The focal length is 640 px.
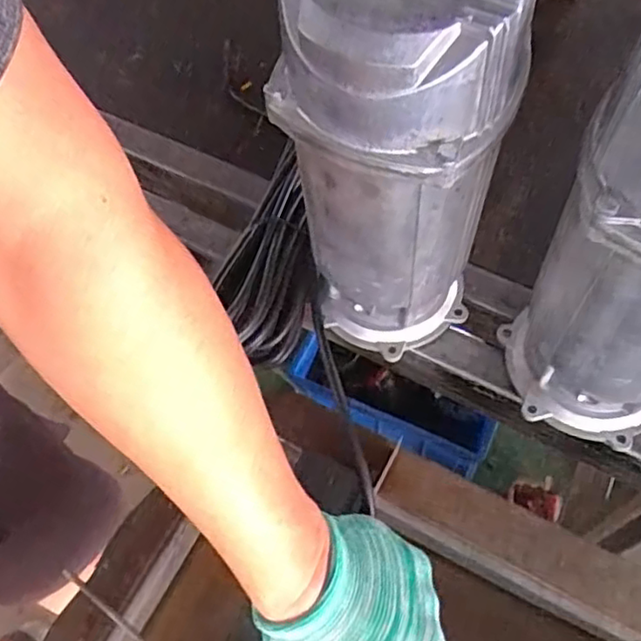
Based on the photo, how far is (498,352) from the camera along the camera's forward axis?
1.734 ft

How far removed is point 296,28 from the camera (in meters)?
0.301

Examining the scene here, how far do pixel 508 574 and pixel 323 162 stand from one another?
1.046 ft

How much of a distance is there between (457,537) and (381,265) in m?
0.200

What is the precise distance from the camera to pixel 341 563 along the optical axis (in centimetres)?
36.8

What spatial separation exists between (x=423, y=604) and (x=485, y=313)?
258mm

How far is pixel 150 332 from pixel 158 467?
77mm

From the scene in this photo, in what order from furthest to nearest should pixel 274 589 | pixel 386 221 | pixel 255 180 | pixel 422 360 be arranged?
pixel 255 180, pixel 422 360, pixel 386 221, pixel 274 589

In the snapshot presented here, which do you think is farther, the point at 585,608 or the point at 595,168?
the point at 585,608

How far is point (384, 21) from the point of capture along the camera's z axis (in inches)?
10.75

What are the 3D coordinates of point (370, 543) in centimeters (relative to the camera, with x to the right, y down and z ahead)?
(3.0, 13.3, 38.6)

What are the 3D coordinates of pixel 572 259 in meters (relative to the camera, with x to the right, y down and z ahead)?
(0.146, -0.035, 0.366)

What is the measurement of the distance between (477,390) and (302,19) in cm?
33.0

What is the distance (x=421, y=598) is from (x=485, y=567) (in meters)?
0.124

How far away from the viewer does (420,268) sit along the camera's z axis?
41.6 centimetres

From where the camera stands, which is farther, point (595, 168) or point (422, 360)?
point (422, 360)

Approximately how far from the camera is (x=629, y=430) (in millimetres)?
469

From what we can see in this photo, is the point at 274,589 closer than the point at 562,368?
Yes

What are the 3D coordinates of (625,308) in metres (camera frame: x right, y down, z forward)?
(0.162, -0.007, 0.337)

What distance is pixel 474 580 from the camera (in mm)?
527

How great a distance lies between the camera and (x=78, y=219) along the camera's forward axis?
22.7 cm

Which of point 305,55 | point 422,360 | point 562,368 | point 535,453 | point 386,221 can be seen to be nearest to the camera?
point 305,55

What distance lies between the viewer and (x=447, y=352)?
1.735 feet
